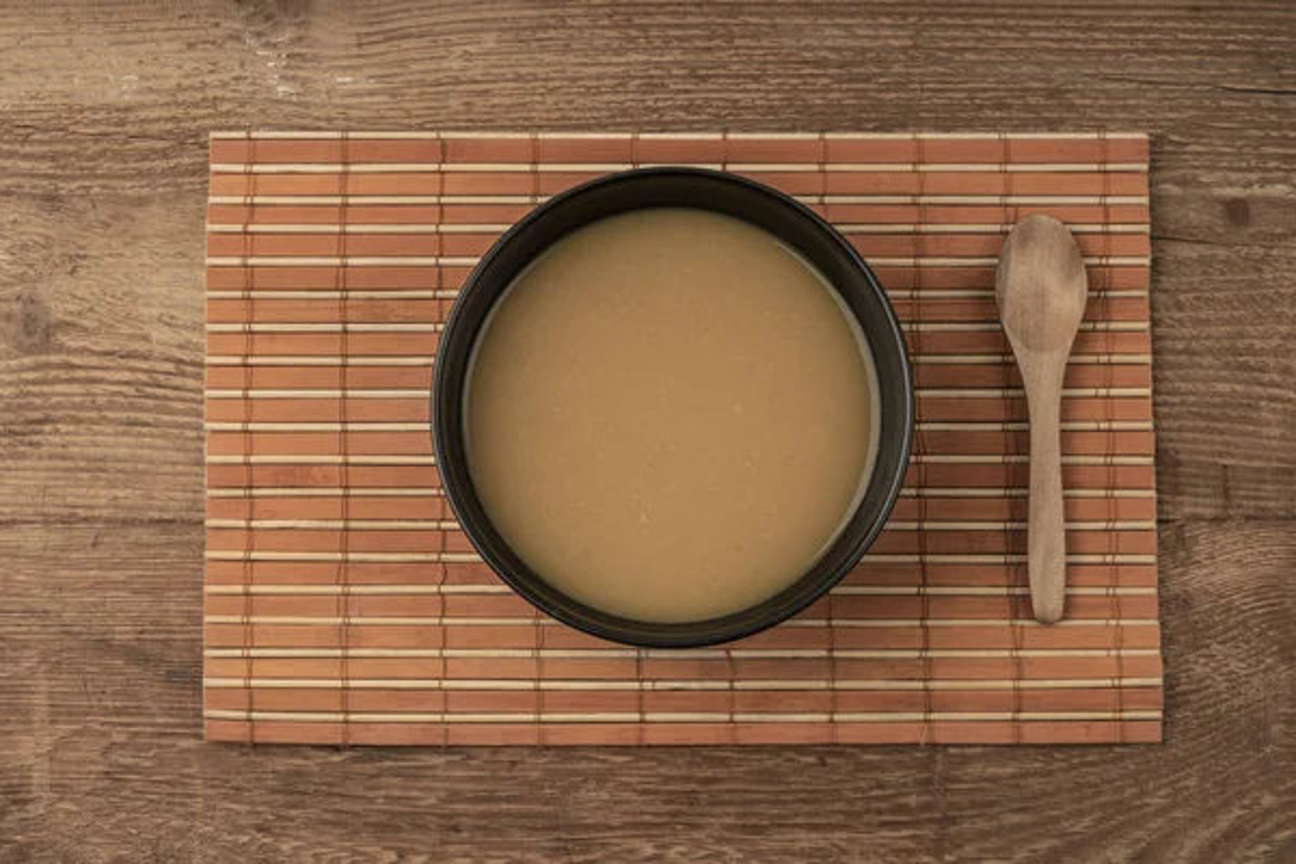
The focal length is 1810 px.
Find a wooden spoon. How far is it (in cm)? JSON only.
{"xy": [1044, 368], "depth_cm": 81.3}
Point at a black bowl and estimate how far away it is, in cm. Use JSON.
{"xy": [726, 204], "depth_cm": 77.8}
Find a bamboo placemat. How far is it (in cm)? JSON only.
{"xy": [476, 651], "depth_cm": 82.0}
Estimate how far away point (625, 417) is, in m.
0.772
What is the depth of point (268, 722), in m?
0.822
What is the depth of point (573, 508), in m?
0.772
